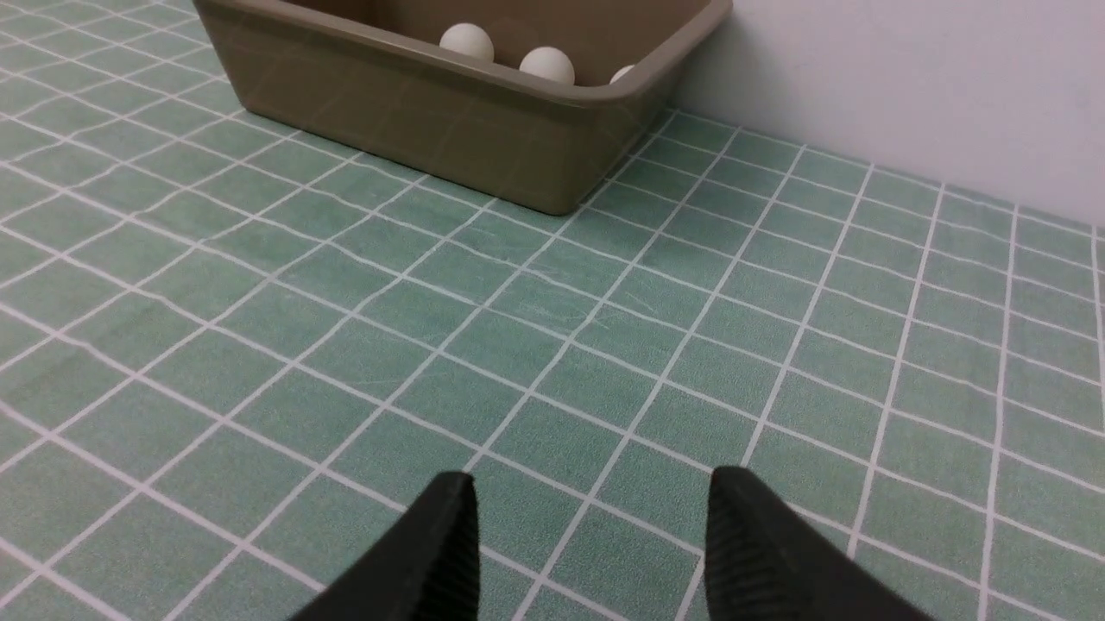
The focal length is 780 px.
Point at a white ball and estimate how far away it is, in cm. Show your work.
Location: (462, 33)
Opposite edges: (444, 32), (493, 47)
Apparent span = √((493 − 444)² + (47 − 32)²) = 51 px
True span ≈ 3.6 cm
Distance = focal length × true span ÷ apparent span = 780 × 3.6 ÷ 51 = 55.1 cm
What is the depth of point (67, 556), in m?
0.26
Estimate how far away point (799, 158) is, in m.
0.55
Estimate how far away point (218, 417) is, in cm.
31.7
